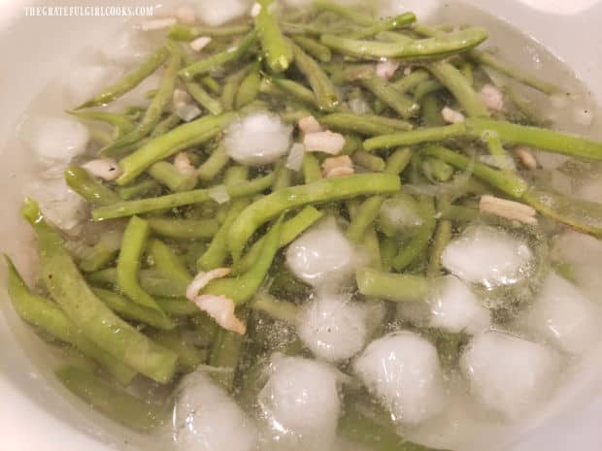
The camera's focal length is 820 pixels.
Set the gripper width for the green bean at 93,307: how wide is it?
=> I'd put it at 1.2 cm.
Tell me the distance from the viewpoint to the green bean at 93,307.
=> I'd estimate 28.2 cm.
